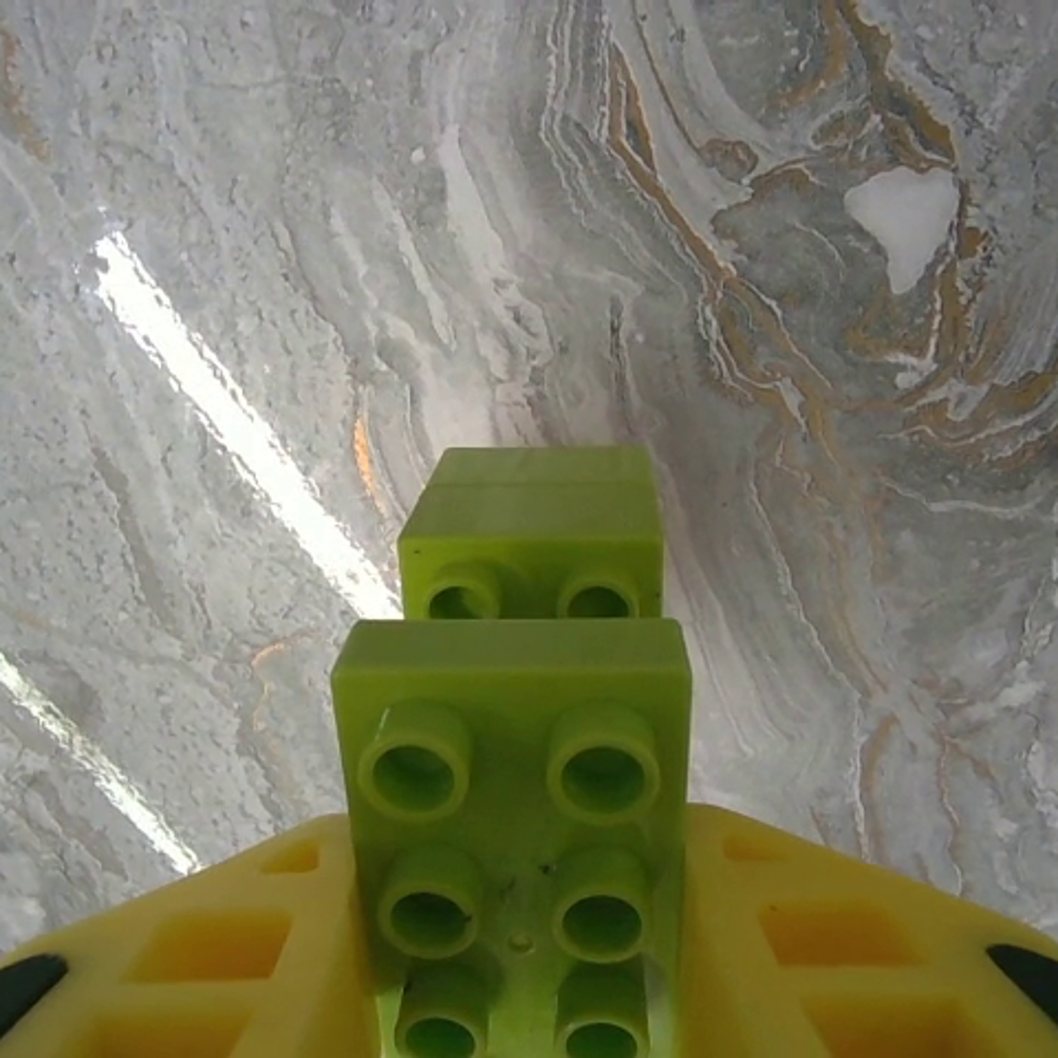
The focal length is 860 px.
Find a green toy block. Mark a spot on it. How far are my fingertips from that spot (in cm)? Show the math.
Where the fingertips would meet: at (521, 855), depth ~ 9.3 cm
Green toy block: at (516, 750), depth ~ 7.5 cm
Ahead = object depth - fingertip depth = 7.5 - 9.3 = -1.8 cm
Right of the fingertips ~ -0.1 cm
Down from the fingertips ~ -1.6 cm
Distance = sqrt(ahead**2 + right**2 + down**2) = sqrt((-1.8)**2 + (-0.1)**2 + (-1.6)**2) = 2.4 cm
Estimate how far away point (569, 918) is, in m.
0.079
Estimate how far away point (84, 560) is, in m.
0.195
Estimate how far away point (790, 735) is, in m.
0.195
